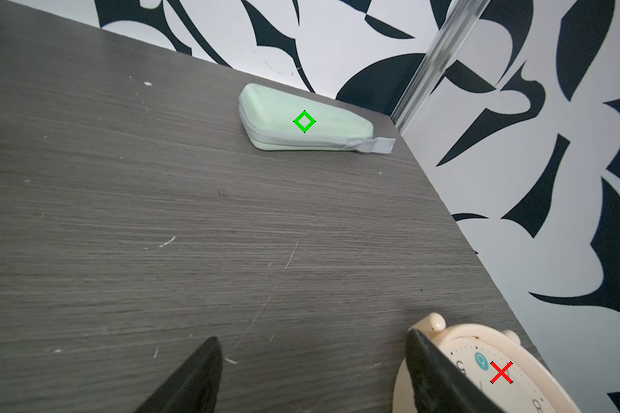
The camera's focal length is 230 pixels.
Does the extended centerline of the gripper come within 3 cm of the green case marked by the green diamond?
no
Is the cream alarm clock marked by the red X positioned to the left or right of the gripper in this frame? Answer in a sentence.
In this image, the cream alarm clock marked by the red X sits on the gripper's right.
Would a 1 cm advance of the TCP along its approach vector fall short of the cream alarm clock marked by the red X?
yes
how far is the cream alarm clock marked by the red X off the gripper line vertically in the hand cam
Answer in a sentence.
In the wrist view, the vertical jog that puts the tool tip in line with the cream alarm clock marked by the red X is 8.0 cm down.
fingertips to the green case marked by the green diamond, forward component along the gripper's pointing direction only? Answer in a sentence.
Along the tool axis, the green case marked by the green diamond sits beyond the tool tip by 20.3 cm.
